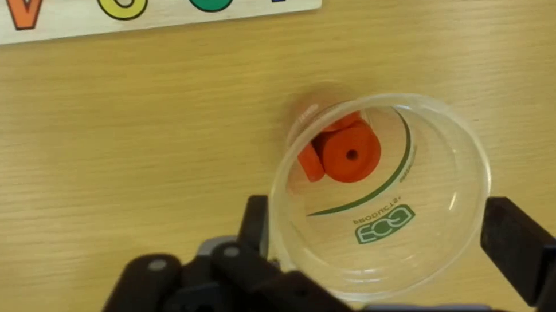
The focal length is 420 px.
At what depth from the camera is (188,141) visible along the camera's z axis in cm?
26.5

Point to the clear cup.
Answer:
(434, 198)

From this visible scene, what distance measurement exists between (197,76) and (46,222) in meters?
0.13

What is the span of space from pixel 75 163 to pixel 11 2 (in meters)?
0.09

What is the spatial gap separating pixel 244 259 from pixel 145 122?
6.58 inches

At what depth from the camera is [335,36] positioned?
9.91 inches

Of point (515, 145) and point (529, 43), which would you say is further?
point (515, 145)

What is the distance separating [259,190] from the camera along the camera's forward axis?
28.3cm

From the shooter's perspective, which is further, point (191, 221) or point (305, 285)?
point (191, 221)

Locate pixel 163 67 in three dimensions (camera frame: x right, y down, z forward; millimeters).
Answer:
(-66, -51, 247)

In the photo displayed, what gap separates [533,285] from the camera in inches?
4.95

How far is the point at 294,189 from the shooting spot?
0.934 feet

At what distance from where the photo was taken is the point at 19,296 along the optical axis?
29.0 cm

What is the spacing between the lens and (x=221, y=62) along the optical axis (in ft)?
0.82

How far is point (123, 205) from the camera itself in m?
0.28

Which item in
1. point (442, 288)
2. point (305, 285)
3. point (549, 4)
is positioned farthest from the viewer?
point (442, 288)

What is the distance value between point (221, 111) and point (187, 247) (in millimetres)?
99

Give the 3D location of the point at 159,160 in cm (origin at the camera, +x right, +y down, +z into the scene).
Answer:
(-7.4, 0.3, 26.7)
